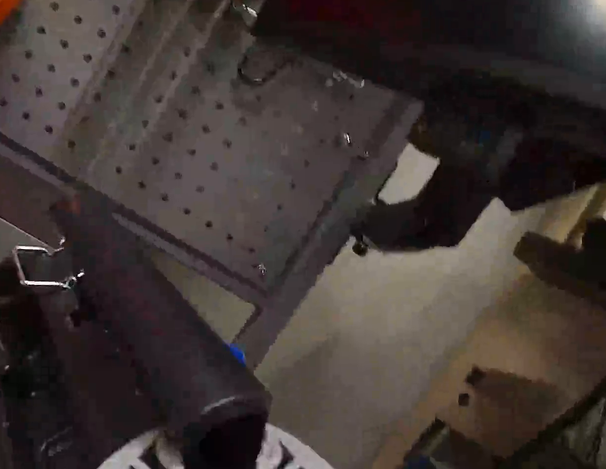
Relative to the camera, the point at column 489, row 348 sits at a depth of 63.7 cm.
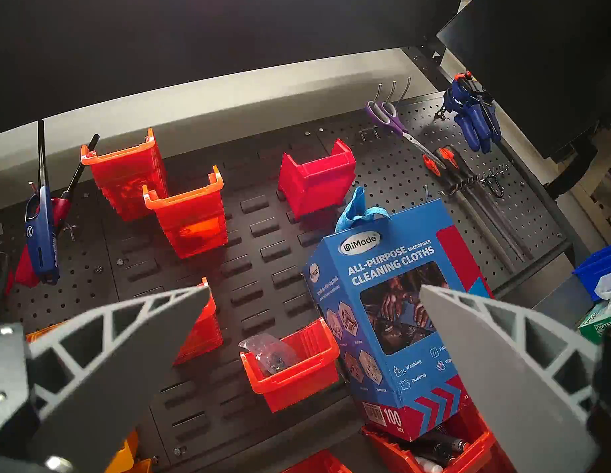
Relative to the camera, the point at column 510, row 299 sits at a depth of 62.7 cm.
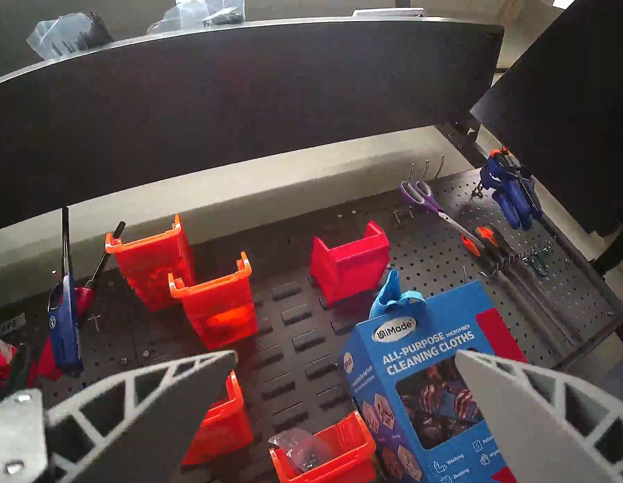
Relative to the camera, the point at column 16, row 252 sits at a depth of 74.7 cm.
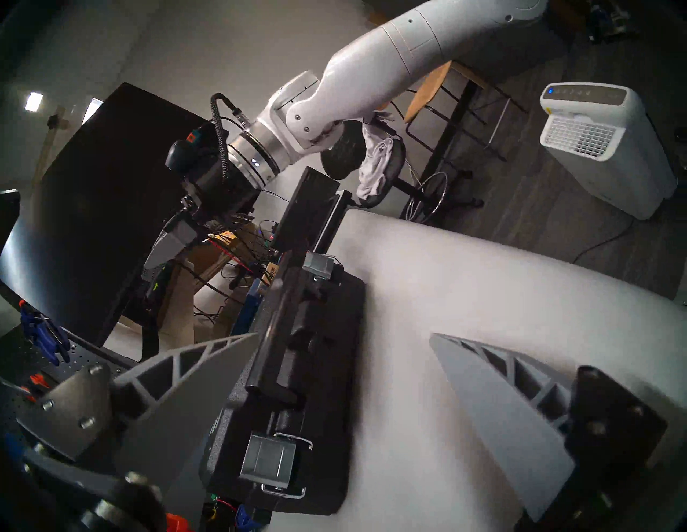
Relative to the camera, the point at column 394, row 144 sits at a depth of 159.5 cm.
